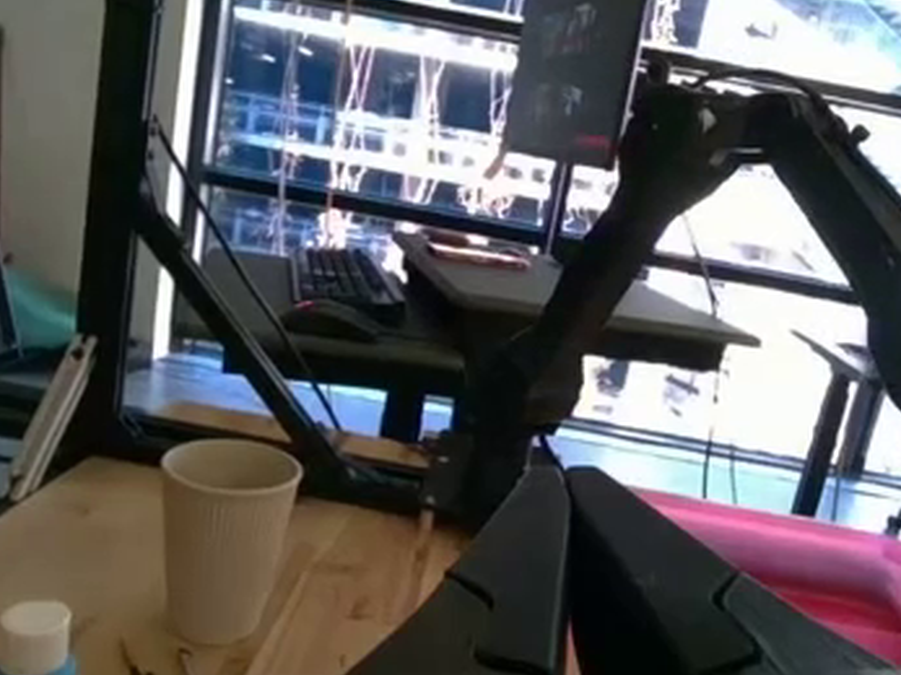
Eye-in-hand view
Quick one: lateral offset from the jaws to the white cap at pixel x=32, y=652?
That's 19.8cm left.
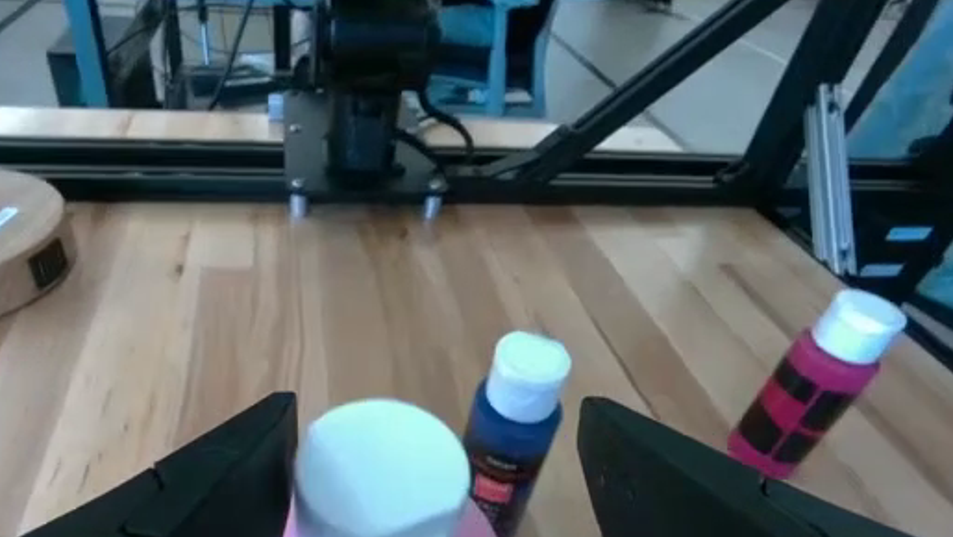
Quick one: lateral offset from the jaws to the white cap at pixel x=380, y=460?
That's 1.2cm left.
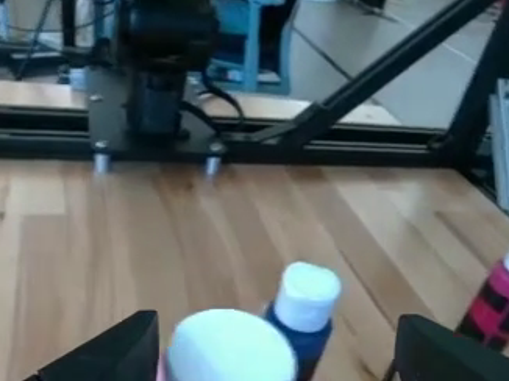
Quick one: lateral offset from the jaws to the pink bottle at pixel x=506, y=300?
That's 15.3cm right.
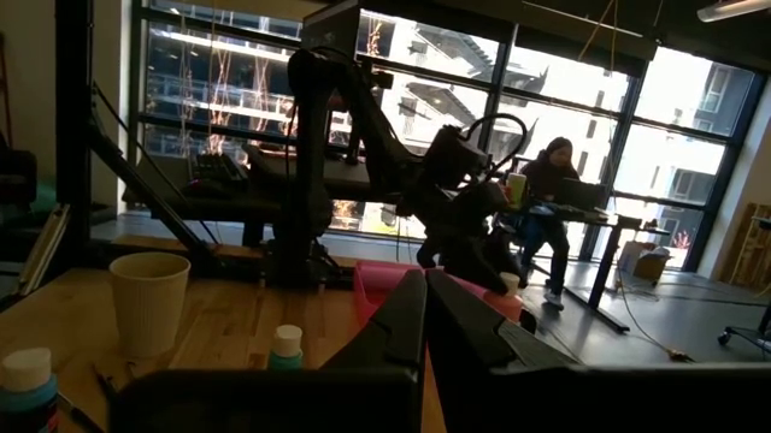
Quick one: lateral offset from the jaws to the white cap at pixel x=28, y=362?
That's 28.1cm left.
